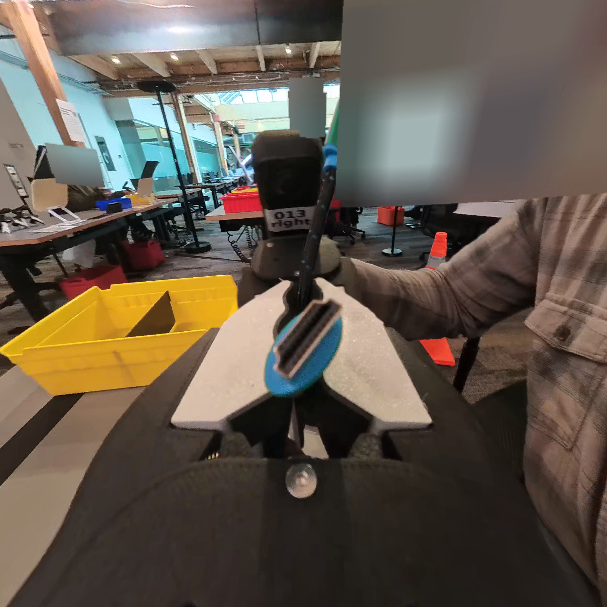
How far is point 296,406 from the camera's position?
135 millimetres

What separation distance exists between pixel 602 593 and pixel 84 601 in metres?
0.332

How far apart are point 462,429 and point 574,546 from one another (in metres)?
0.276

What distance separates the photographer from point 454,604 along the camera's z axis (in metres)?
0.036

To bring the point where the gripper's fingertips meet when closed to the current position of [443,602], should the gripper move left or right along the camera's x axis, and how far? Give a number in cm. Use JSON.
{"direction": "right", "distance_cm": 2.0}

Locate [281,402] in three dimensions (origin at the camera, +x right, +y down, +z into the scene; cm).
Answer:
(-0.6, 2.7, 7.1)

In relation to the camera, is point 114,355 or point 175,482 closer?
point 175,482

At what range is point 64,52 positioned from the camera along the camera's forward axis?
124.61 inches

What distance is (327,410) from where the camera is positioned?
70 millimetres

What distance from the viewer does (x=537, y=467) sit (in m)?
0.232

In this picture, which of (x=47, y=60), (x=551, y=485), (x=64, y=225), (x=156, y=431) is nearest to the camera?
(x=156, y=431)

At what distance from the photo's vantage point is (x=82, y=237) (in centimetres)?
203.0

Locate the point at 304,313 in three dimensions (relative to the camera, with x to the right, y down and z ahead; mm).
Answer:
(0, 3, 71)

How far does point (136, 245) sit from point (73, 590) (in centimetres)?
373.5

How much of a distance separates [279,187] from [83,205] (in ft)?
11.445

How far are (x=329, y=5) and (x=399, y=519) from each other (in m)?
4.691

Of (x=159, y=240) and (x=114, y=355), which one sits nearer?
(x=114, y=355)

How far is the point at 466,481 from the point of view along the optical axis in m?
0.052

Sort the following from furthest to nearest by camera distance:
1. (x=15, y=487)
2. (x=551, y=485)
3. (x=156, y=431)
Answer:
(x=15, y=487)
(x=551, y=485)
(x=156, y=431)

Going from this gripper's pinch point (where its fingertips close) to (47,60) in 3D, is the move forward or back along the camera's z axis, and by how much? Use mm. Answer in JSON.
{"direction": "forward", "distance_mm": 2884}

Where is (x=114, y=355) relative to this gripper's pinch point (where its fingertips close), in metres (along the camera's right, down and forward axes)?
(-0.271, 0.085, 0.222)

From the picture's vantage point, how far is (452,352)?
151.2 cm

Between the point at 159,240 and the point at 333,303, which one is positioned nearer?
the point at 333,303

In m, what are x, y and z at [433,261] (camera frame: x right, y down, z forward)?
(0.655, -0.209, 1.282)

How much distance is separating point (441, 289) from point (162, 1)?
15.586ft

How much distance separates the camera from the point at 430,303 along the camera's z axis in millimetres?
318

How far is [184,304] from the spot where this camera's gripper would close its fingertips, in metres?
0.484
